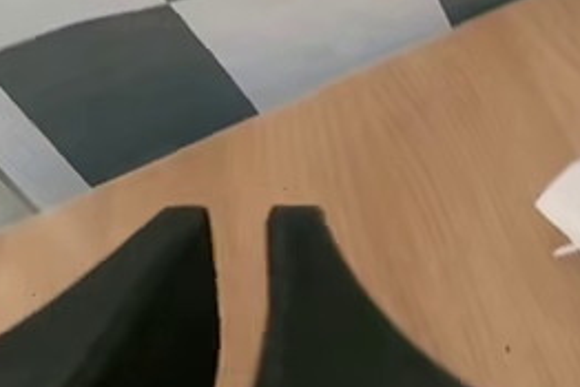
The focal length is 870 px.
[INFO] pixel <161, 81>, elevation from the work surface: 41 mm.
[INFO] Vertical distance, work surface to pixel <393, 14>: 23 mm.
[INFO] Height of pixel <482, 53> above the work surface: 0 mm.
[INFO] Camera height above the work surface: 346 mm.
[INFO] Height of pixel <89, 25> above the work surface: 100 mm.
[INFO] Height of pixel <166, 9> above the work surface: 89 mm.
